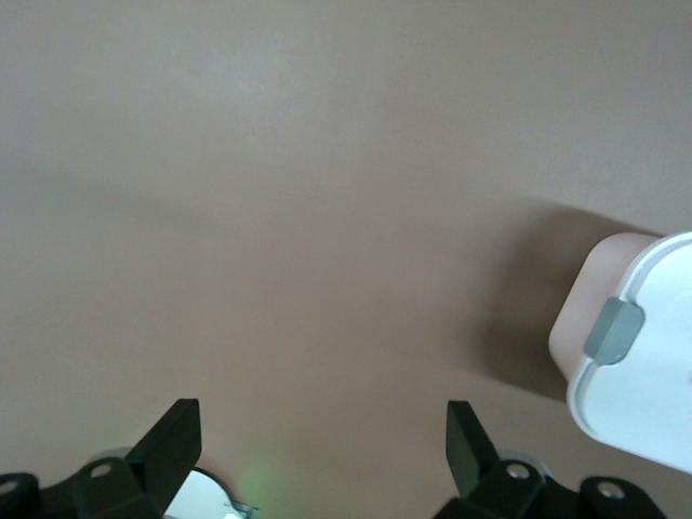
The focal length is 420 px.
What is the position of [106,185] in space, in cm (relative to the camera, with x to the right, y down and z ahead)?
(-33.2, -10.8, 56.8)

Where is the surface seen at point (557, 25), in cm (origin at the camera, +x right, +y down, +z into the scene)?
(24.1, -27.6, 48.1)

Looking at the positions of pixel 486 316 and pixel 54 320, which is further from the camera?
pixel 54 320

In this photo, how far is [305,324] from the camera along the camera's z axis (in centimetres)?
59.7

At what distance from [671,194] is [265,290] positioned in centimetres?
53.8

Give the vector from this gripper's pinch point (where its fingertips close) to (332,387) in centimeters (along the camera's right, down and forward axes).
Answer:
(-1.5, 12.0, 45.4)

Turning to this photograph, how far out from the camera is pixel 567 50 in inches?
19.14

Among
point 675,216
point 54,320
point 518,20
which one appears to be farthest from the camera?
point 54,320

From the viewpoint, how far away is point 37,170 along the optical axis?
0.57 metres

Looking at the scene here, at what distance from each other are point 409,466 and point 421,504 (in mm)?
73

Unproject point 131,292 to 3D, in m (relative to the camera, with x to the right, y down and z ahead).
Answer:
(-0.316, 0.041, 0.605)

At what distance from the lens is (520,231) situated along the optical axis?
0.54 metres

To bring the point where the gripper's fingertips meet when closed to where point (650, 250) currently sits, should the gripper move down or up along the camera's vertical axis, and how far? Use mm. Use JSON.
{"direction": "up", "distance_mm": 75}

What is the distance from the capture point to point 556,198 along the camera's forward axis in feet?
1.73

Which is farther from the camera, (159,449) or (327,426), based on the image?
(327,426)

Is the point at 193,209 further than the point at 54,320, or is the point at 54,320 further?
the point at 54,320

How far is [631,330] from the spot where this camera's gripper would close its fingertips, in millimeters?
368

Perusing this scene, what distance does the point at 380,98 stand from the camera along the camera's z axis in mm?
515

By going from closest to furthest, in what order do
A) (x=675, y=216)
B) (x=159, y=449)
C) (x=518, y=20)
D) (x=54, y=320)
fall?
(x=159, y=449), (x=518, y=20), (x=675, y=216), (x=54, y=320)

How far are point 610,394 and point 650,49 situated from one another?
0.39 m

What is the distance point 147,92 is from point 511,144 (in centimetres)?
46.6

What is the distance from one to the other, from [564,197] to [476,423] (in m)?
0.48

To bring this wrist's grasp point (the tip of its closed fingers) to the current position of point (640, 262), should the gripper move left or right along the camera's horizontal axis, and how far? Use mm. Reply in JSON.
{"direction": "right", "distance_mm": 287}

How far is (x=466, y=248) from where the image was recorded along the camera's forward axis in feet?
1.81

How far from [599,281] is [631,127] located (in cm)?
19.7

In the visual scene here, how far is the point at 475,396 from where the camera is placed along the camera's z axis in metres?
0.60

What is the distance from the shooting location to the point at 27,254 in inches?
23.74
